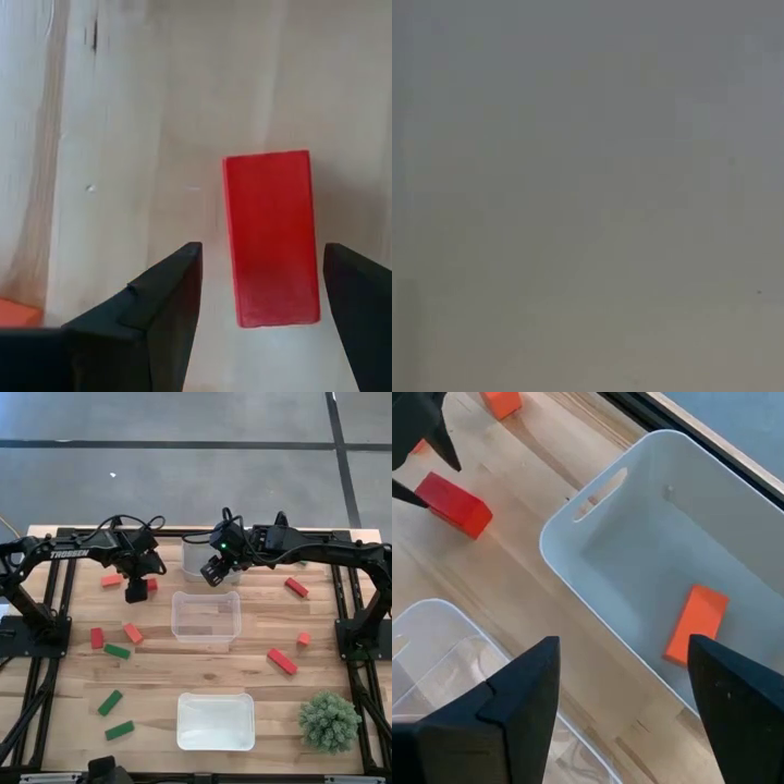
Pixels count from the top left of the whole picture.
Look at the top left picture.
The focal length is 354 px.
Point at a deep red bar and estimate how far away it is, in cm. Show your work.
Pixel: (268, 237)
Edge pixels: (265, 154), (278, 325)
Apparent size = sqrt((278 - 265)**2 + (325 - 154)**2) = 171 px
Physical size ~ 5.8 cm
Depth = focal length * physical size / apparent size = 354 * 5.8 / 171 = 12.0 cm
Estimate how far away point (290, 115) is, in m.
0.15
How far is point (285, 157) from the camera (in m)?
0.12
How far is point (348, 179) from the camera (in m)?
0.15
